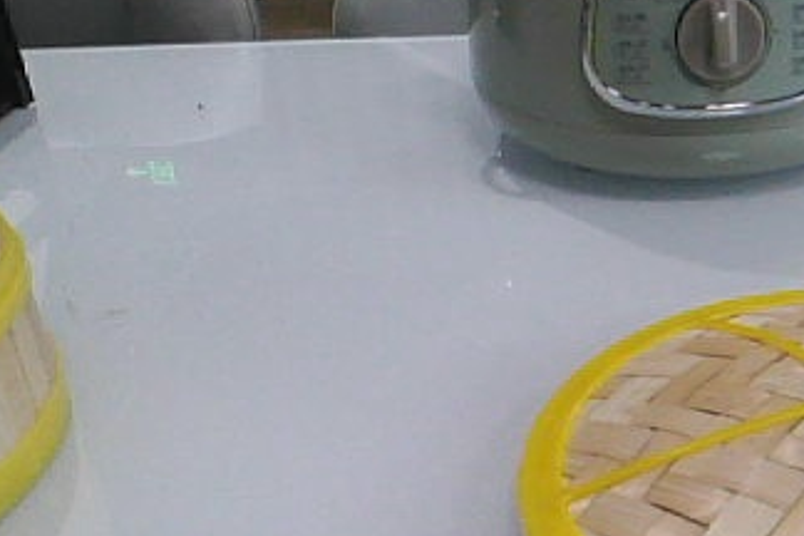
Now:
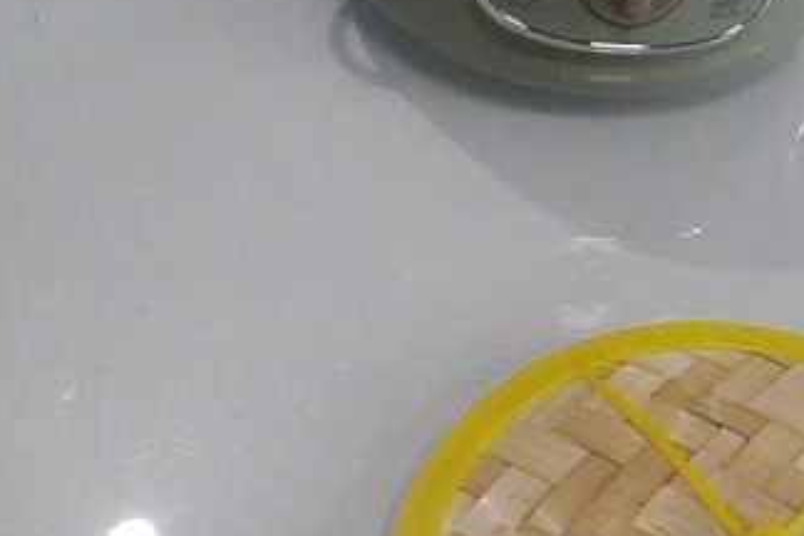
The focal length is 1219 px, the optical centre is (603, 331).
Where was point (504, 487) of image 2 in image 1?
[630, 388]
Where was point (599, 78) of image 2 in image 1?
[712, 155]
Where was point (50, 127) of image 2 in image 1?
[256, 240]
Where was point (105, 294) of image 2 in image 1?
[293, 326]
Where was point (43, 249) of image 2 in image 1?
[245, 304]
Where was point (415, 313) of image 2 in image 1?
[554, 320]
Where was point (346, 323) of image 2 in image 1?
[493, 330]
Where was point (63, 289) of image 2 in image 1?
[259, 325]
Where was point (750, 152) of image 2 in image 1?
out of view
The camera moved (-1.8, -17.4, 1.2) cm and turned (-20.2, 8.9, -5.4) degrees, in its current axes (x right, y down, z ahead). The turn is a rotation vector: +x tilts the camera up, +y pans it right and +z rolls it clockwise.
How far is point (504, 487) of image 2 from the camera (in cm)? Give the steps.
Same point in image 1: (630, 388)
Lens distortion: small
Corrected for the turn = (630, 388) rotated by (20.2, -8.9, 5.4) degrees = (450, -63)
Parallax in y = -63 - 487 = -550 px
Pixels from centre = -63 - 331 = -394 px
Depth = (focal length * move down - pixels from centre * move ahead) / parallax = (1219 * (-17.4) - (-394) * 1.2) / (-550) = (-21210.6 - (-472.8)) / (-550) = -20737.8 / (-550) = 37.7 cm
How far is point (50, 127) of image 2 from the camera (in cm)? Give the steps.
Same point in image 1: (256, 240)
Lens distortion: small
Corrected for the turn = (256, 240) rotated by (20.2, -8.9, 5.4) degrees = (23, -295)
Parallax in y = -295 - 127 = -422 px
Pixels from centre = -295 - 331 = -626 px
Depth = (focal length * move down - pixels from centre * move ahead) / parallax = (1219 * (-17.4) - (-626) * 1.2) / (-422) = (-21210.6 - (-751.2)) / (-422) = -20459.4 / (-422) = 48.5 cm
